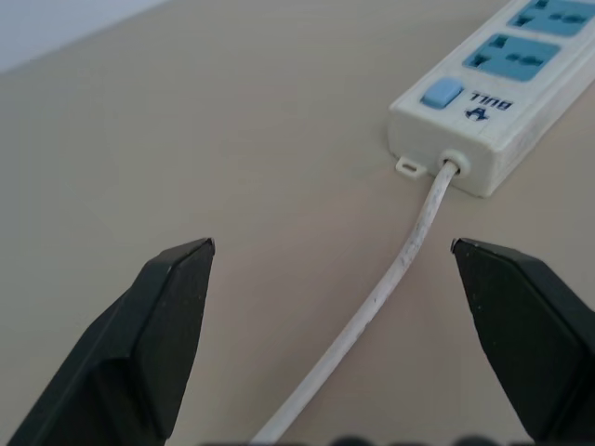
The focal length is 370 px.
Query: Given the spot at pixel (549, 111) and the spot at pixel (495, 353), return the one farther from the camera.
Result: spot at pixel (549, 111)
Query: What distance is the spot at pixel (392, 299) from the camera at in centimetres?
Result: 15
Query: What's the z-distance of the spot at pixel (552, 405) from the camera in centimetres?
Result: 7
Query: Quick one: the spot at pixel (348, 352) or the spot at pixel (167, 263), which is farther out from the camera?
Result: spot at pixel (348, 352)
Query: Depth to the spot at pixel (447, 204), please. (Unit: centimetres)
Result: 18
